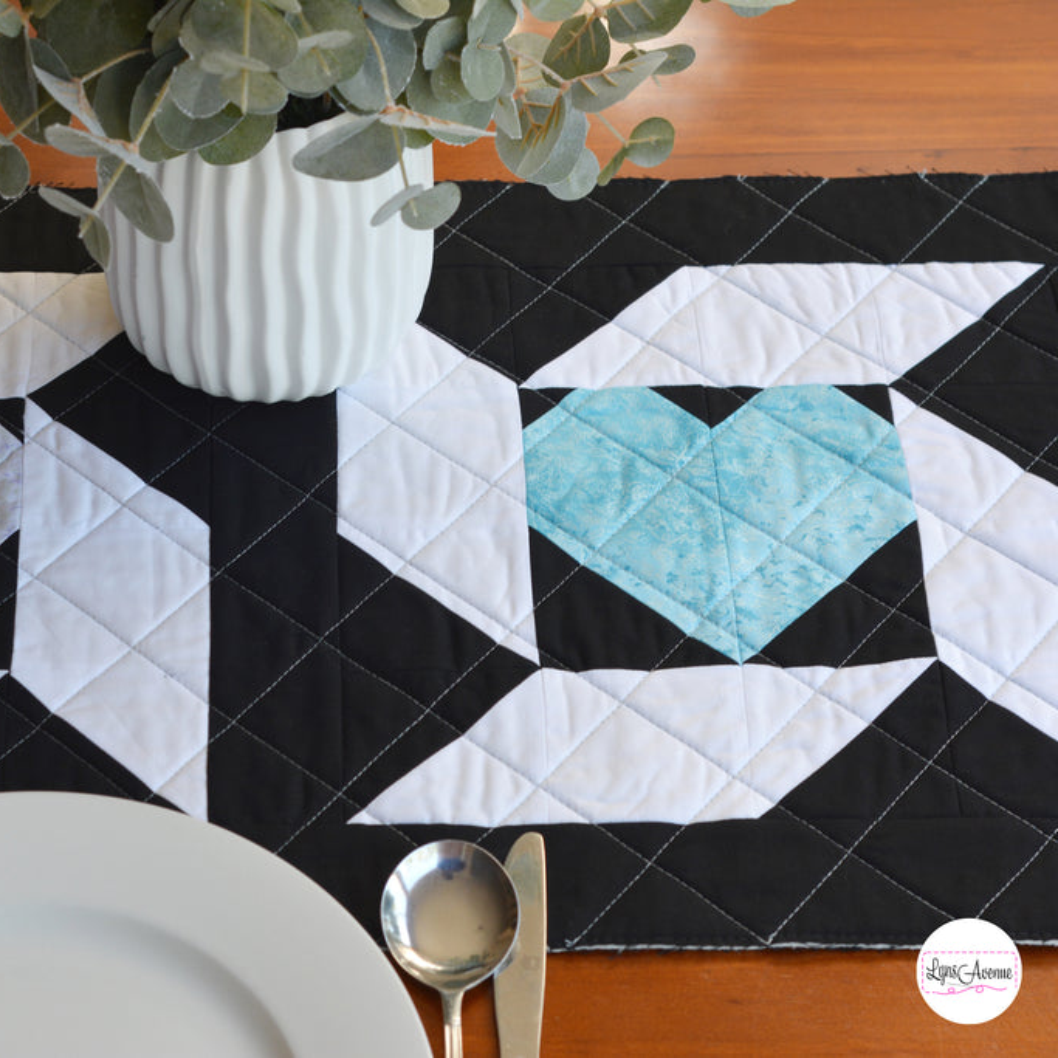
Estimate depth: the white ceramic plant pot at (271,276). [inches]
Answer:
30.2 inches
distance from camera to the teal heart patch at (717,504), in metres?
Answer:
0.814 metres
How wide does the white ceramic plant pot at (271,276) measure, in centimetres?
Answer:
11.6 centimetres
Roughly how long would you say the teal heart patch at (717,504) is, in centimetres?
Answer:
14.7 centimetres
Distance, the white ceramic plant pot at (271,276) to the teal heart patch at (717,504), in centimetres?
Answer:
19.2 centimetres
